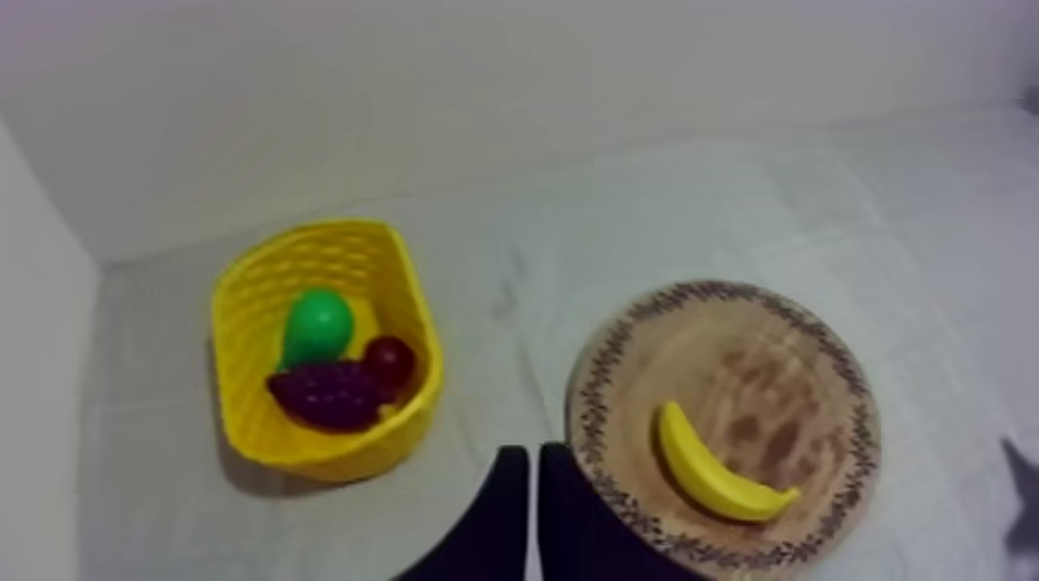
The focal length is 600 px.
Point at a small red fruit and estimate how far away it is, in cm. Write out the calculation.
Position in the image: (388, 363)
Edge pixels: (374, 376), (411, 347)
Apparent size = sqrt((411 - 374)**2 + (376 - 347)**2) = 47 px
Physical size ~ 4.4 cm
Depth = focal length * physical size / apparent size = 600 * 4.4 / 47 = 56.2 cm
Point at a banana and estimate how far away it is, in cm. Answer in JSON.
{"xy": [715, 473], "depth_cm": 48.6}
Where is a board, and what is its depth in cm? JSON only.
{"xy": [780, 373], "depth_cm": 55.7}
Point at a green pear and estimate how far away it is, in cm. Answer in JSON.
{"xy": [316, 328], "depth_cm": 55.2}
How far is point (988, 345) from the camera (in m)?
0.556
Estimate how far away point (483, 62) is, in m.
0.616
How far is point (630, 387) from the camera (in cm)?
56.4
